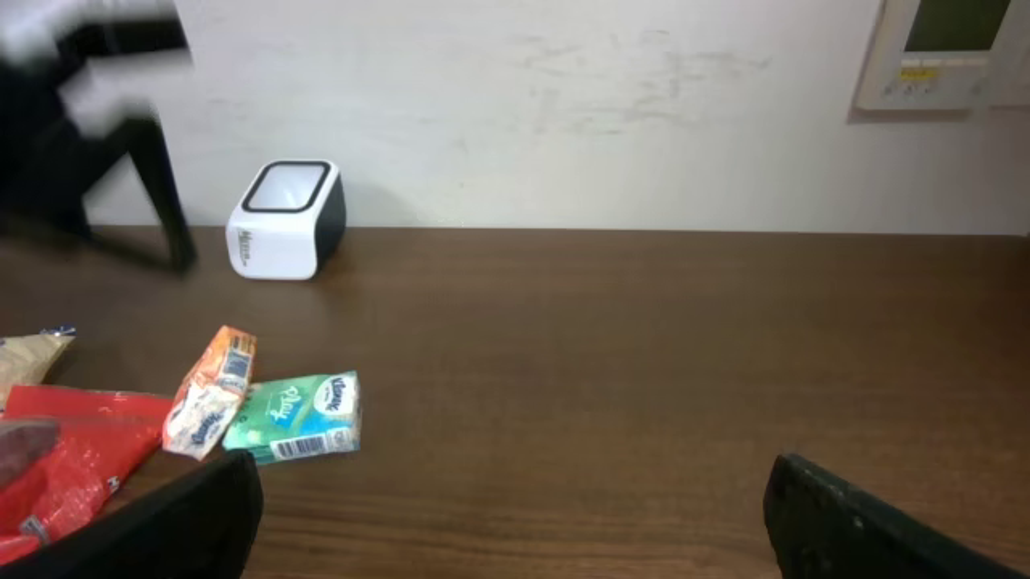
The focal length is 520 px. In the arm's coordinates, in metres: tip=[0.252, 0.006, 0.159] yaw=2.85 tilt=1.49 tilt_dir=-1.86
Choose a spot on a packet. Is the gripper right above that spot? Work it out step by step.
Packet: at (298, 420)
Going straight down, the gripper lands: below the image
Gap right in the image ≈ -0.132 m
Gap up in the image ≈ 0.167 m
Image right, in the arm's axes = (cos(yaw), sin(yaw)) = (cos(2.85), sin(2.85)) = (-0.958, 0.287)
Image up, in the arm's axes = (-sin(yaw), cos(yaw)) = (-0.287, -0.958)
Move = gap right × image right + gap up × image up = -0.132 × (-0.958, 0.287) + 0.167 × (-0.287, -0.958) = (0.079, -0.198) m
Target = tip + move = (0.252, 0.006) + (0.079, -0.198) = (0.331, -0.192) m
Length of the move = √(0.079² + (-0.198)²) = 0.213 m
Lined up (within 0.02 m)? 0.213 ≥ 0.02, so no
